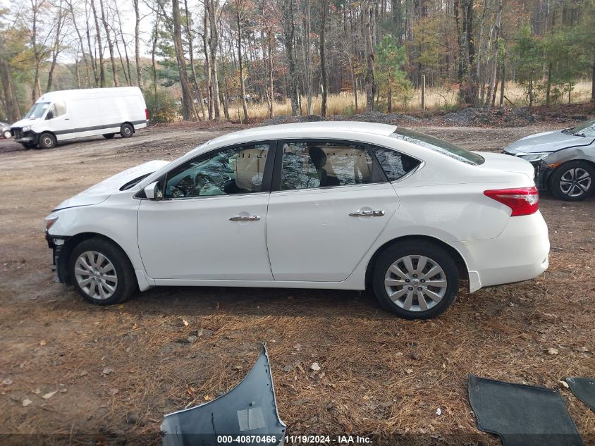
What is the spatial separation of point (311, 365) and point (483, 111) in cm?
1874

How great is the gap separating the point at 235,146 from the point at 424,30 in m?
37.5

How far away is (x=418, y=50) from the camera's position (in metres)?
41.9

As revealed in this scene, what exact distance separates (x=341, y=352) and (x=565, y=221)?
4.73 metres

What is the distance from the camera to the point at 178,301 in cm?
481

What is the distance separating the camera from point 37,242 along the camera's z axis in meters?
7.06

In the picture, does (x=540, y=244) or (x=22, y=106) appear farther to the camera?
(x=22, y=106)

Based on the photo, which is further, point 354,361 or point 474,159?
point 474,159

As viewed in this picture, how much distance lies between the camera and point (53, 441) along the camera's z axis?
2.95m

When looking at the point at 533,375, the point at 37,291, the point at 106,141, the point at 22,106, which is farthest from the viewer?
the point at 22,106

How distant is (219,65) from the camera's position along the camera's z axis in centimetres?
4451

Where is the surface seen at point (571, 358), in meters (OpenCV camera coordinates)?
(2.04, 1.01, 3.53)

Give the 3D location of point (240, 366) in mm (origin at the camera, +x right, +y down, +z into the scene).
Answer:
(-432, 1094, 3608)

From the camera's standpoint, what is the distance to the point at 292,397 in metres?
3.26

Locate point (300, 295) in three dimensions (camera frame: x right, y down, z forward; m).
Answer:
(0.03, 0.74, 4.80)

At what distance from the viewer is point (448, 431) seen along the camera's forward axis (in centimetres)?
289

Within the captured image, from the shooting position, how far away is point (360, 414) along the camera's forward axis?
3.07 m

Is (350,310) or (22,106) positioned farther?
(22,106)

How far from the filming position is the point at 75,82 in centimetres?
6490

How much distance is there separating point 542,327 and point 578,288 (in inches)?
38.3

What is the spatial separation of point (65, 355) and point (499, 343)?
139 inches

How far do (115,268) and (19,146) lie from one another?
2186 centimetres

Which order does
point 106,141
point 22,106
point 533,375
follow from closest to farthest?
point 533,375
point 106,141
point 22,106
